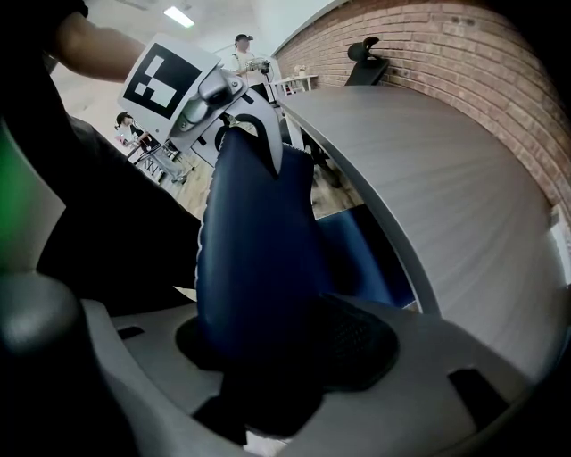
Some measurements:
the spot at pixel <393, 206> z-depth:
10.4 centimetres.
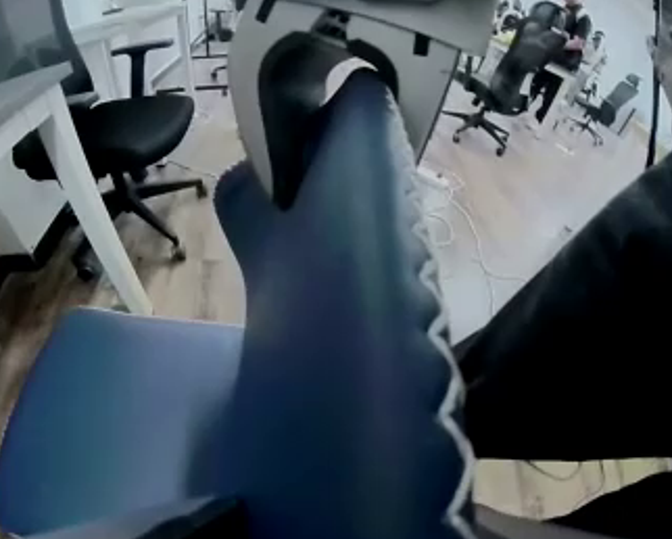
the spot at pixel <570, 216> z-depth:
194.7 centimetres.
